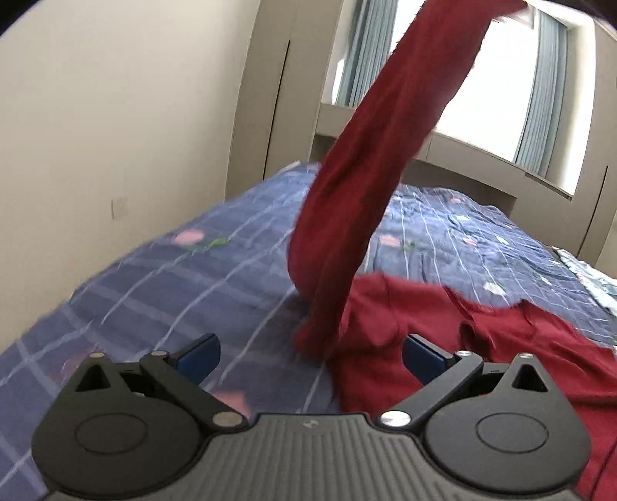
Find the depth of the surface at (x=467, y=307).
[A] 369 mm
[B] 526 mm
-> [A] 369 mm
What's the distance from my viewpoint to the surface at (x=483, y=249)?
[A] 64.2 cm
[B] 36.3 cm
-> [A] 64.2 cm
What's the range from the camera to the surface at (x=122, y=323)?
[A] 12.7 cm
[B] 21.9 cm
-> [B] 21.9 cm
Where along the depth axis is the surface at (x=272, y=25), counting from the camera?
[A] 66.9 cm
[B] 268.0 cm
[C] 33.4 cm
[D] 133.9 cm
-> [D] 133.9 cm
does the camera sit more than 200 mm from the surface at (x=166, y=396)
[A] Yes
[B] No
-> [B] No
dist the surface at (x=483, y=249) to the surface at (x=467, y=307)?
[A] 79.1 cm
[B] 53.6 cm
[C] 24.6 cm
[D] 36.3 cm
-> [D] 36.3 cm
